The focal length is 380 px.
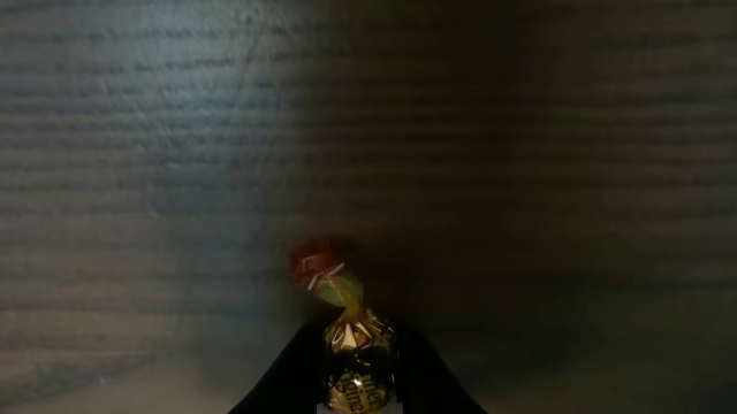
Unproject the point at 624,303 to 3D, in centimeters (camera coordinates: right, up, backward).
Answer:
(6.3, -2.3, -9.2)

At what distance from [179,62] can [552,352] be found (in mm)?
108

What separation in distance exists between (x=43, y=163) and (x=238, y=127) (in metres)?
0.04

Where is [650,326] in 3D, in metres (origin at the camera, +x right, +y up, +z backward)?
(0.071, -0.029, -0.094)

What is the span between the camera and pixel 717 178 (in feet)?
0.27

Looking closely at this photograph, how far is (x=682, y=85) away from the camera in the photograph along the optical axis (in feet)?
0.24

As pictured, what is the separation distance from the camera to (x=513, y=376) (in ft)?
0.32

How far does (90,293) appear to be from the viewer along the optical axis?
0.293 feet

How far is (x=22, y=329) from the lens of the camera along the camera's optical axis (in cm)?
9.2

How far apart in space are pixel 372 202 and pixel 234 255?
0.111ft

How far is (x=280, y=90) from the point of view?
0.241ft

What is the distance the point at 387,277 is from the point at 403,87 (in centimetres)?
4.2

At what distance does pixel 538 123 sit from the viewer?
0.251 feet

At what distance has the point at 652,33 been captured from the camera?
71 mm

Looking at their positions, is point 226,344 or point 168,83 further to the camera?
point 226,344

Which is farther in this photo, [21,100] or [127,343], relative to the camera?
[127,343]

